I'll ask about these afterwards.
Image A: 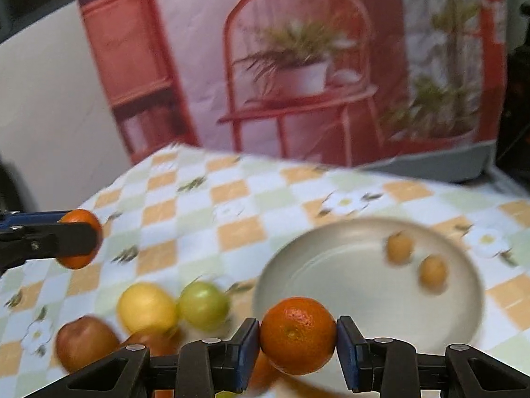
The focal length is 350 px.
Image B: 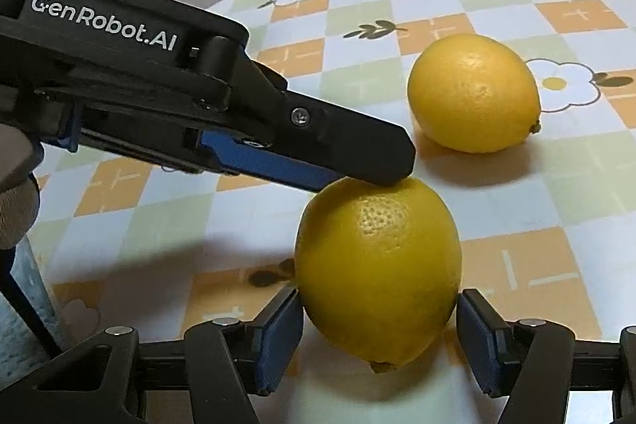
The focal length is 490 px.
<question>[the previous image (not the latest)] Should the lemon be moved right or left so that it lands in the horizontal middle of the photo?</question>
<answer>right</answer>
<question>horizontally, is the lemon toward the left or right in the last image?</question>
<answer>right</answer>
